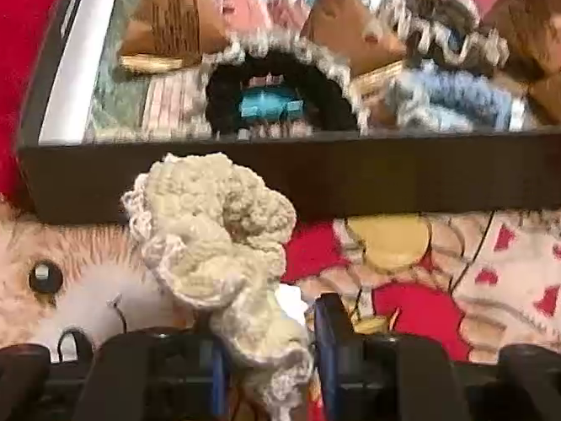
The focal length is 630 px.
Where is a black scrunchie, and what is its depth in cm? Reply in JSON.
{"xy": [280, 94], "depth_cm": 25.0}
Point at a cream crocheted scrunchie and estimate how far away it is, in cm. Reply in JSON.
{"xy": [216, 242], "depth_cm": 12.2}
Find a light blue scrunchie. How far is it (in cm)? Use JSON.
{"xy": [449, 107], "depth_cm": 25.0}
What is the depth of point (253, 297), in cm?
11.6
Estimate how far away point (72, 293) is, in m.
0.195
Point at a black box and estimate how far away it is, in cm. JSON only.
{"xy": [389, 171], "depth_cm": 20.8}
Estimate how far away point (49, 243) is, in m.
0.209
